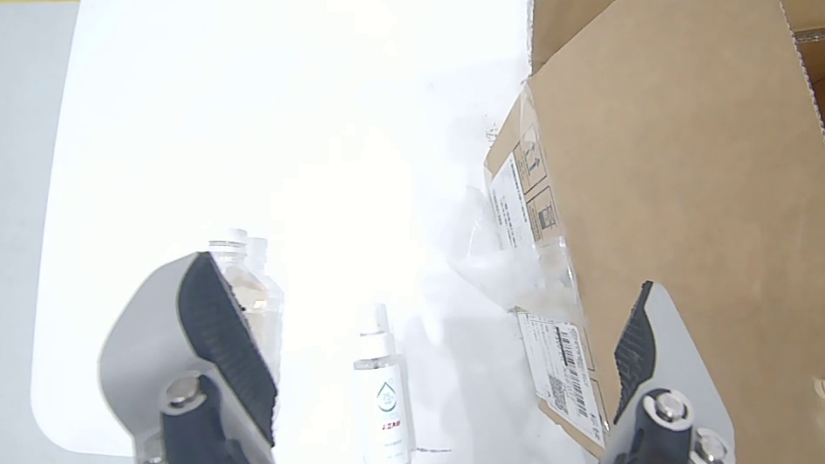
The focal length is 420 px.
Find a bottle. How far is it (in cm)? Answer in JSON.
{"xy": [380, 387], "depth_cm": 33.7}
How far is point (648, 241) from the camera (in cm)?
18.0
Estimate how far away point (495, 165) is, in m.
0.36
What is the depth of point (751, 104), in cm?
13.8
